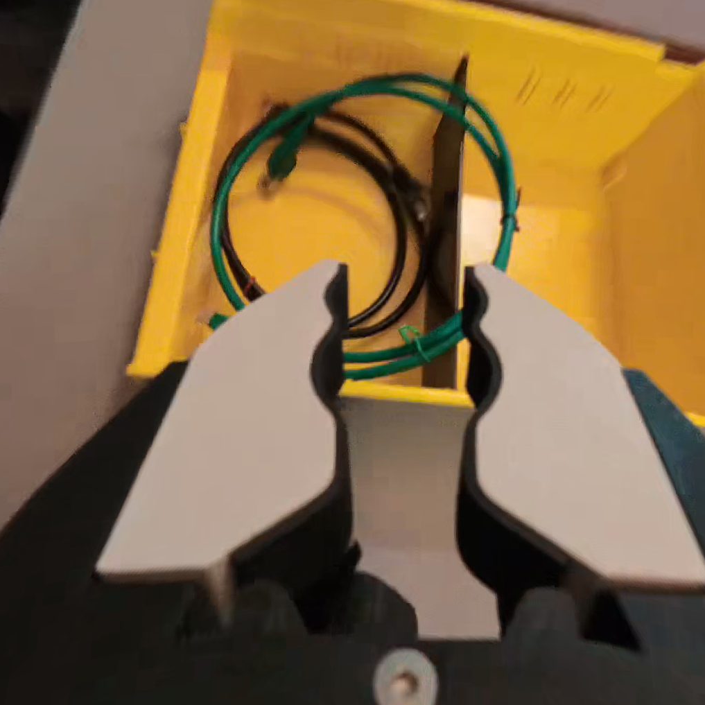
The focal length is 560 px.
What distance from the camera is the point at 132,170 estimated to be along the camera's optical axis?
1.148 feet

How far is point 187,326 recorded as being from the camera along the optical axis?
303 millimetres

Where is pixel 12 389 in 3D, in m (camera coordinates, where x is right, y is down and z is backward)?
(-0.176, 0.017, -0.316)

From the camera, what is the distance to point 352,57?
31.8cm

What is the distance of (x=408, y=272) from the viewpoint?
350mm

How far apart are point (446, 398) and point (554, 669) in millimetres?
181

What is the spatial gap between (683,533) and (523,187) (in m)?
0.348

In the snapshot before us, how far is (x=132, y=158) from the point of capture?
1.153ft

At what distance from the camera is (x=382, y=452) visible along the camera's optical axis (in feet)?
1.077

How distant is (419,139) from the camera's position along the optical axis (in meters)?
0.371

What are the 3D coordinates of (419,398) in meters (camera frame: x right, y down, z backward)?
(0.029, 0.018, -0.233)

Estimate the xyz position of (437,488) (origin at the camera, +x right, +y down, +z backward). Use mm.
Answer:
(51, 76, -327)

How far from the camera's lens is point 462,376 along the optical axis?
0.322 metres

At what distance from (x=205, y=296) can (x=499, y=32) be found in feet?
0.731

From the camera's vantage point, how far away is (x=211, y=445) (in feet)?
0.273
